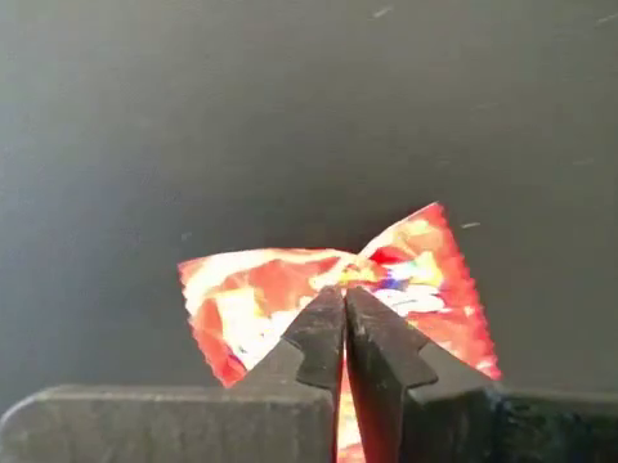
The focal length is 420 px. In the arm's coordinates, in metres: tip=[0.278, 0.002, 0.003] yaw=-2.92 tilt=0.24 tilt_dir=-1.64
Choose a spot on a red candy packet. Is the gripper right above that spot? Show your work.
Red candy packet: at (249, 290)
Spot straight below the gripper: (338, 293)
Offset right in the picture ≈ -0.026 m
Offset up in the picture ≈ 0.003 m
Picture right, in the arm's axes = (cos(yaw), sin(yaw)) = (cos(-2.92), sin(-2.92)) = (-0.976, -0.220)
Picture up, in the arm's axes = (-sin(yaw), cos(yaw)) = (0.220, -0.976)
Move = offset right × picture right + offset up × picture up = -0.026 × (-0.976, -0.220) + 0.003 × (0.220, -0.976) = (0.026, 0.003) m
Target = tip + move = (0.278, 0.002) + (0.026, 0.003) = (0.304, 0.005) m
Distance to move = √(0.026² + 0.003²) = 0.026 m
Lined up (within 0.02 m)? 0.026 ≥ 0.02, so no
